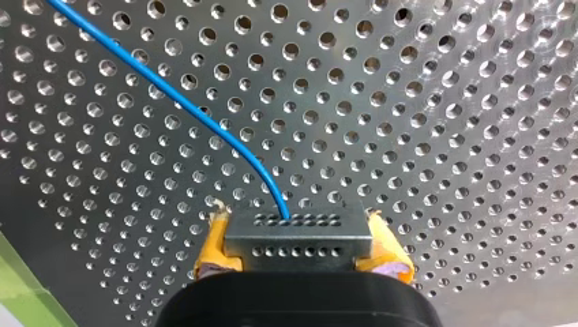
Q1. What's the distance between point 102,205 and point 252,87? (in centimetres) Round it.
A1. 13

Q2. What's the distance between point 446,195 and point 62,115? (in centimetres) Round it.
A2. 24

Q3. What's the distance between point 551,76 and point 400,151? (in centimetres) Round it.
A3. 9

Q4. How far from the camera would you say point 446,195 is? (in centimetres) Round it.
A4. 27

